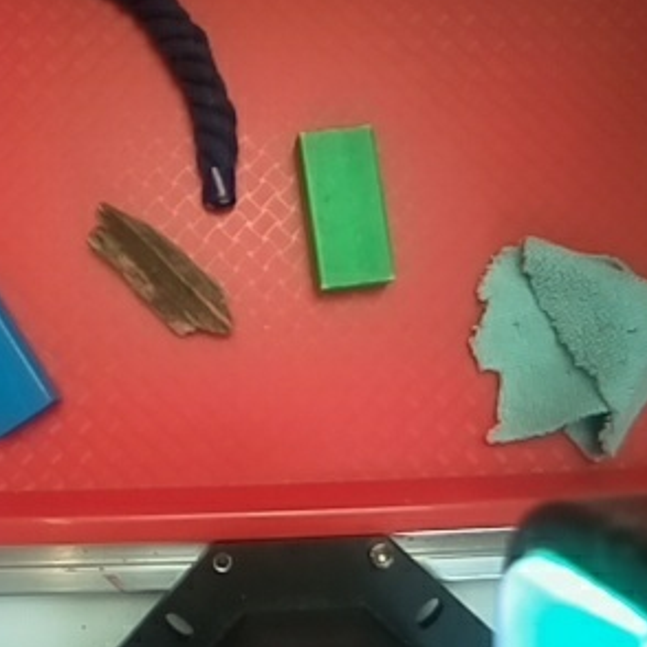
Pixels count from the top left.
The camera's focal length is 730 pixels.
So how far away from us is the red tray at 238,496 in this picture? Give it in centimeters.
~28cm.
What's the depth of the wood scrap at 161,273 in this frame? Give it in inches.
~11in.
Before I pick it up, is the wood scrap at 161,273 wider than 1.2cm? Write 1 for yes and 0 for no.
1
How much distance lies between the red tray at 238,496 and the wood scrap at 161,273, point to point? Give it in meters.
~0.09m.
